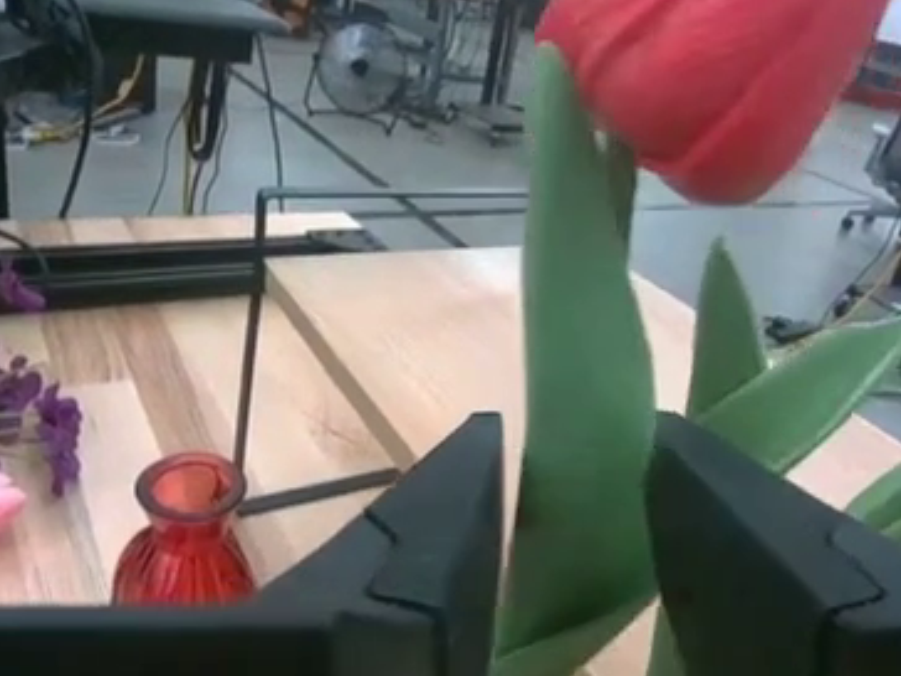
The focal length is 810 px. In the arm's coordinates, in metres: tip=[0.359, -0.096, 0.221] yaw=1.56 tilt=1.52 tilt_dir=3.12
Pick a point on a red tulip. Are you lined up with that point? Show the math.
Red tulip: at (731, 3)
Spot straight below the gripper: (574, 439)
Gap right in the picture ≈ 0.001 m
Gap up in the picture ≈ -0.003 m
Picture right, in the arm's axes = (cos(yaw), sin(yaw)) = (cos(1.56), sin(1.56)) = (0.011, 1.000)
Picture up, in the arm's axes = (-sin(yaw), cos(yaw)) = (-1.000, 0.011)
Move = gap right × picture right + gap up × picture up = 0.001 × (0.011, 1.000) + (-0.003) × (-1.000, 0.011) = (0.003, 0.001) m
New position = tip + move = (0.359, -0.096) + (0.003, 0.001) = (0.362, -0.095) m
Distance to move = √(0.003² + 0.001²) = 0.003 m
Lined up (within 0.02 m)? 0.003 < 0.02, so yes
